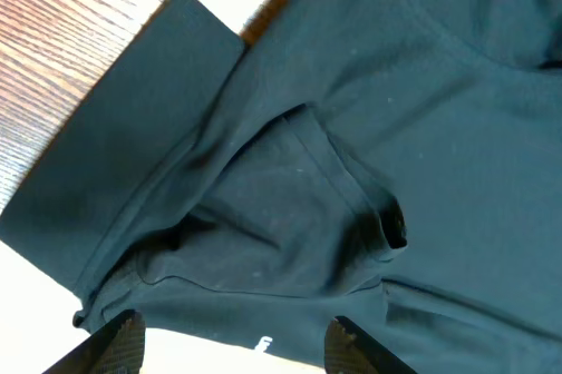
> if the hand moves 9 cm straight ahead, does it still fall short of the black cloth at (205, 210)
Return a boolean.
true
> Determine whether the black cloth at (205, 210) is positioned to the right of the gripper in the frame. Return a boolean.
false
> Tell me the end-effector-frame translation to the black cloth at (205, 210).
left by 2.1 cm, down by 4.2 cm, forward by 14.7 cm
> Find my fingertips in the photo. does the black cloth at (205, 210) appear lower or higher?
higher
